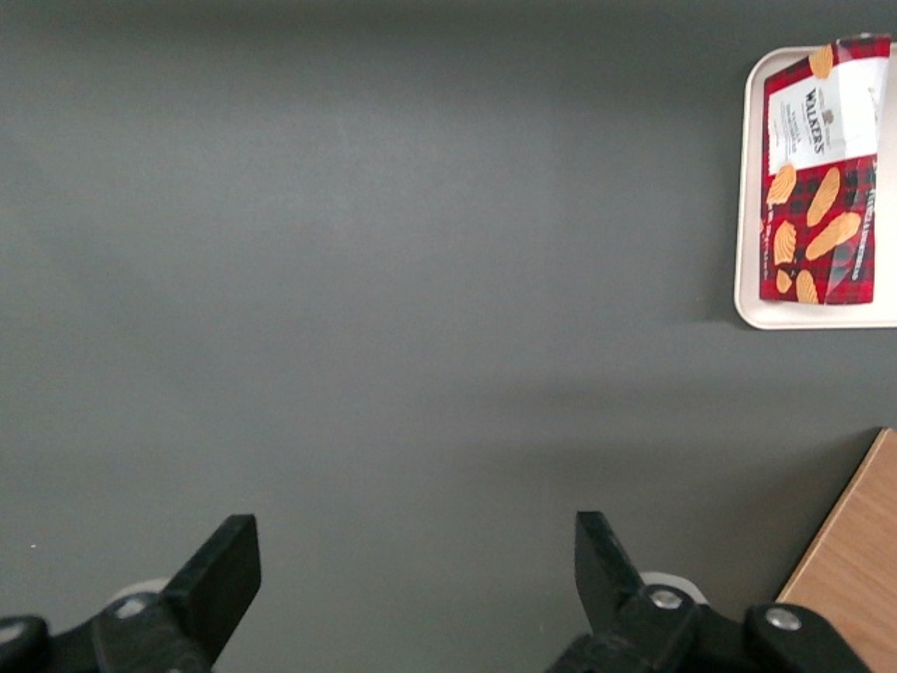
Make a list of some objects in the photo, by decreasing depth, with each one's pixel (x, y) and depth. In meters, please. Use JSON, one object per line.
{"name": "white tray", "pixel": [757, 313], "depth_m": 0.551}
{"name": "red snack packet", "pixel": [823, 111], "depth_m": 0.446}

